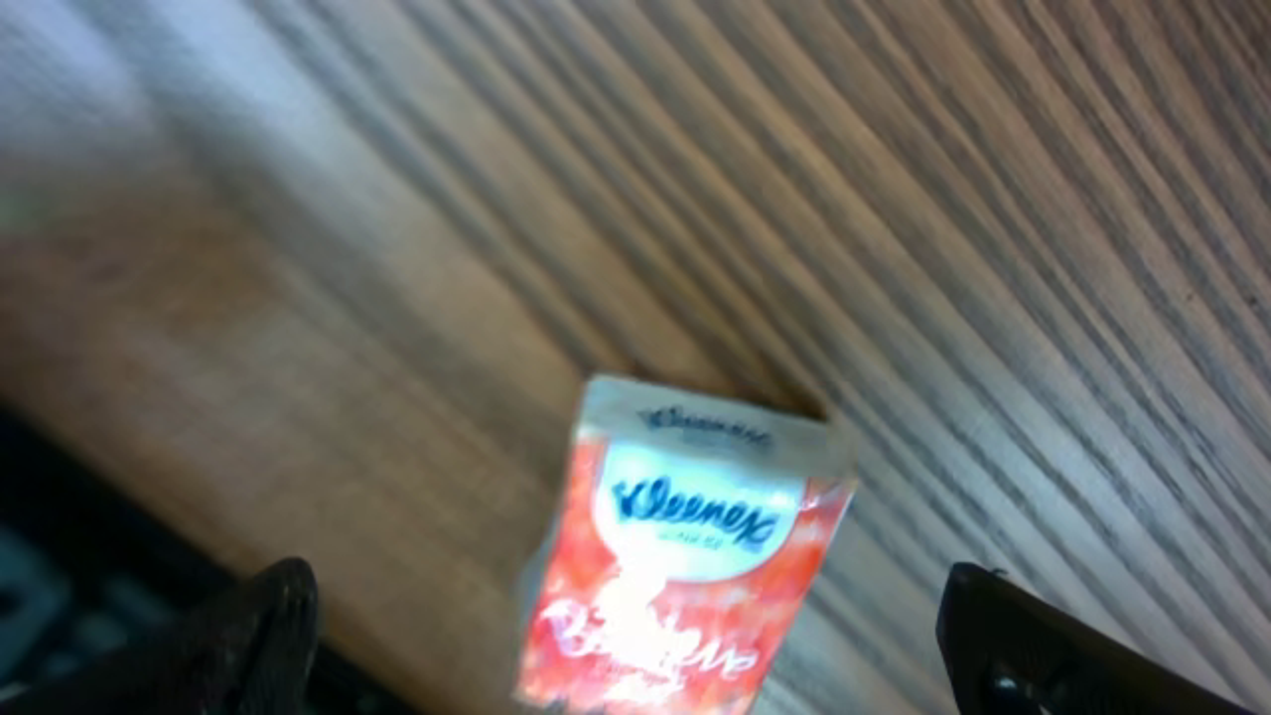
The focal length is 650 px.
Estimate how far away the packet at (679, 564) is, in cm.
12.4
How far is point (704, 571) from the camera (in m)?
0.119
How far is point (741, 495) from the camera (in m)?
0.113
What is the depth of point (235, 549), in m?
0.167
